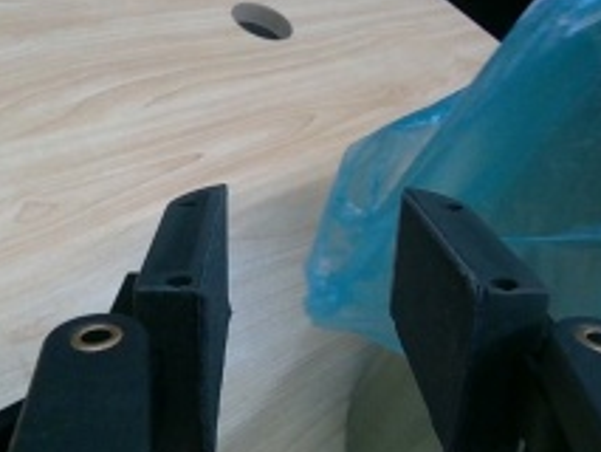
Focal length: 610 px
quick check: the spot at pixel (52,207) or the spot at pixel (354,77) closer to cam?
spot at pixel (52,207)

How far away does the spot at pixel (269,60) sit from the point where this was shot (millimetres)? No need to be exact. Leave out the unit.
441

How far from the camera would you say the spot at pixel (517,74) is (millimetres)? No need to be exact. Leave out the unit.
150

